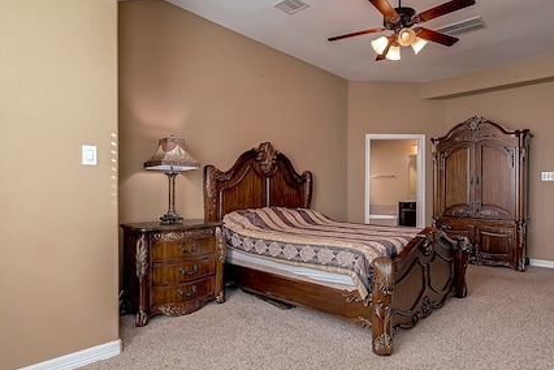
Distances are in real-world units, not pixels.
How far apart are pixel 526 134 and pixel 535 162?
0.61 m

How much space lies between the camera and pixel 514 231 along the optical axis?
433 cm

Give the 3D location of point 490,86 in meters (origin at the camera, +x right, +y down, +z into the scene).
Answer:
(3.16, -1.45, 4.81)

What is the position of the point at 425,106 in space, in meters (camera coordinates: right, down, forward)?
(2.51, -1.31, 5.61)

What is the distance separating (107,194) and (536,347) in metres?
3.05

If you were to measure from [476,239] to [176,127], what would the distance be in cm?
417

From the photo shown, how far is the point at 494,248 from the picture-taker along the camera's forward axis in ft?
14.8

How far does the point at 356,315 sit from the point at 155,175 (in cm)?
226

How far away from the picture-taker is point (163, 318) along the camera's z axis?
9.98ft

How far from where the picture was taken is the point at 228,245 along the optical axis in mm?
3590

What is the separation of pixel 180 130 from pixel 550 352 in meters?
3.59

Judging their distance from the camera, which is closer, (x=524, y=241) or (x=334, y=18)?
(x=334, y=18)

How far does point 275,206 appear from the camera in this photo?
14.4 ft

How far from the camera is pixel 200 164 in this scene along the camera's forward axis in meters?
3.87

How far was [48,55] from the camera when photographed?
2290 mm

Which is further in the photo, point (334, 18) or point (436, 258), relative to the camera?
point (334, 18)

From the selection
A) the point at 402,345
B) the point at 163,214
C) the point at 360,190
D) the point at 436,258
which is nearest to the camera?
the point at 402,345

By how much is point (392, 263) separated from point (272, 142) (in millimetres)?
2649

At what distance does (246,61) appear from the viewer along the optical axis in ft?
14.1

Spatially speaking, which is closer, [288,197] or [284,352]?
[284,352]

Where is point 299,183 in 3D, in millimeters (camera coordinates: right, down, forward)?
(336, -24, 4742)

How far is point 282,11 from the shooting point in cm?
362

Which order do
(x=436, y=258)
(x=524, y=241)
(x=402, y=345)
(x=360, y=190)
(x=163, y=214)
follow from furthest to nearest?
(x=360, y=190), (x=524, y=241), (x=163, y=214), (x=436, y=258), (x=402, y=345)
